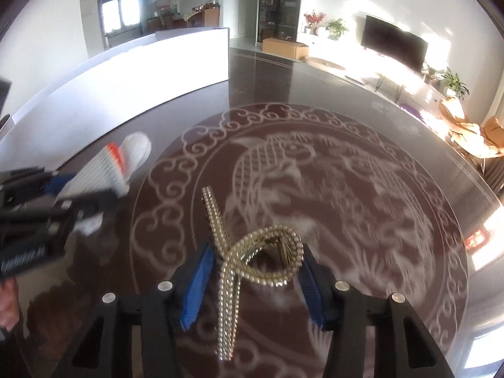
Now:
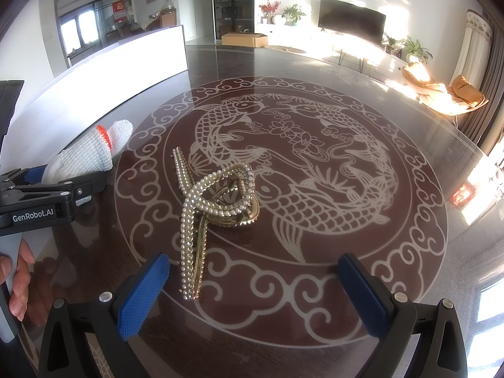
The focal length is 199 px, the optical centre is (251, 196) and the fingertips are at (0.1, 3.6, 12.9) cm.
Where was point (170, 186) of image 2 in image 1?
[197, 255]
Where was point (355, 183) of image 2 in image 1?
[396, 274]
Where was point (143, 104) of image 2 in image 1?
[172, 119]
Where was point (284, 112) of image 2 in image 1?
[337, 167]
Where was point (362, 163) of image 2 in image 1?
[407, 248]
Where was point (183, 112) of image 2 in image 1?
[220, 143]
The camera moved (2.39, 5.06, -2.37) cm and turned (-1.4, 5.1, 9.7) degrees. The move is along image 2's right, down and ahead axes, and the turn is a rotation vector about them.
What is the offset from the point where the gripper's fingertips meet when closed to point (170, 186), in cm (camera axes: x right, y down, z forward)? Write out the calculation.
In image 1: (197, 255)
Lens distortion: small
With the camera's turn undone = (197, 255) rotated by (1.4, -5.1, -9.7) degrees = (189, 261)
Disparity in y = 261 − 186 = 75 px
Pixels from centre = 261 − 196 = 65 px
Depth = (focal length × move down − pixels from centre × move ahead) / disparity = (199 × 5.06 − 65 × (-2.37)) / 75 = (1006.94 − (-154.05)) / 75 = 1160.99 / 75 = 15.5 cm
Right of the camera ≈ -6.8 cm
Down from the camera ≈ -0.8 cm
Offset = (right, down, depth) − fingertips = (-6.8, -0.8, 15.5) − (0.1, 3.6, 12.9) = (-6.9, -4.4, 2.6) cm
Between the fingers? no
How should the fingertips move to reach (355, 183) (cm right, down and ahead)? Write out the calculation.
In image 1: (396, 274)
Lens distortion: too large to triangulate
Estimated depth ≈ 14.9 cm
Right of the camera ≈ 8.6 cm
Down from the camera ≈ -1.1 cm
Offset = (right, down, depth) − fingertips = (8.6, -1.1, 14.9) − (0.1, 3.6, 12.9) = (8.5, -4.7, 2.0) cm
Between the fingers? no
